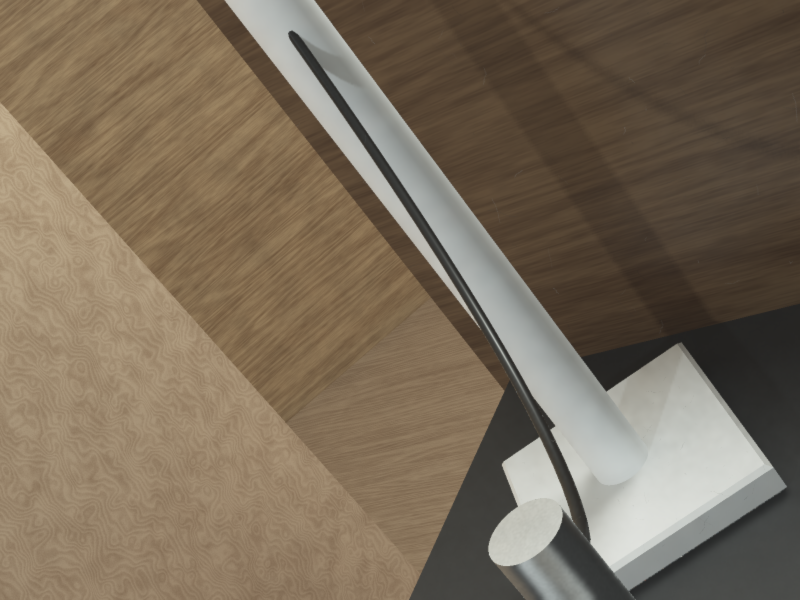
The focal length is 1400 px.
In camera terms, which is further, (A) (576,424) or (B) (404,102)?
(B) (404,102)

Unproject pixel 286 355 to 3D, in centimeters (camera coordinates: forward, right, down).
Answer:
(268.3, -21.8, 10.7)

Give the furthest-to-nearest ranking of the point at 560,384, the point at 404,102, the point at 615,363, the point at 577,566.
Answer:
the point at 615,363, the point at 404,102, the point at 560,384, the point at 577,566

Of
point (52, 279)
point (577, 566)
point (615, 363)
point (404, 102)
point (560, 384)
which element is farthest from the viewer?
point (52, 279)

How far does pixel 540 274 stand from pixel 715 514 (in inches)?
6.78

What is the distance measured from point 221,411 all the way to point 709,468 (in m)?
0.36

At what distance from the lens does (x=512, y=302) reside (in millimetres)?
531

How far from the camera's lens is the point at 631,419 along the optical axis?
59.9 cm

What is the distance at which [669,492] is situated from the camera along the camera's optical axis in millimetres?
547

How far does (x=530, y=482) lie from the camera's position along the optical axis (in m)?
0.61

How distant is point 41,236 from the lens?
76.0 cm

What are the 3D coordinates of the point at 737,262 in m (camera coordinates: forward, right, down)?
(0.613, 0.148, -0.016)

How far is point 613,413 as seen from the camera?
1.842ft

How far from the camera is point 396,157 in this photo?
501mm

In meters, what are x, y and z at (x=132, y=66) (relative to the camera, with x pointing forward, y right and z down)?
(2.451, -0.470, -0.410)

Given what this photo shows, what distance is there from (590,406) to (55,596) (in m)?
0.32

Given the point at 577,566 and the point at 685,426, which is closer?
the point at 577,566

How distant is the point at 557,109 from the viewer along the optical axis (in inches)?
23.39

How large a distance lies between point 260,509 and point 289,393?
1879mm

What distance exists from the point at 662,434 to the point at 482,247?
4.79 inches

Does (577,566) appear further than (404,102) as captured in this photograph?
No

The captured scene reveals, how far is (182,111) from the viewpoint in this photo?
2.50m

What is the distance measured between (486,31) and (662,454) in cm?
18.9
